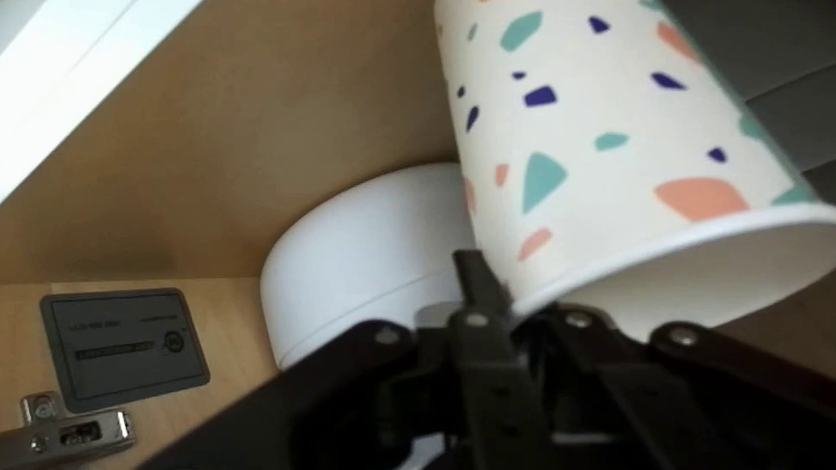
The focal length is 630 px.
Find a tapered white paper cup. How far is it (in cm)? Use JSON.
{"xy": [649, 213], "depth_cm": 12.8}
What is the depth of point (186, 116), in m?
0.238
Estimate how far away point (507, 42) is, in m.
0.171
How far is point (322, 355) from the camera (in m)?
0.115
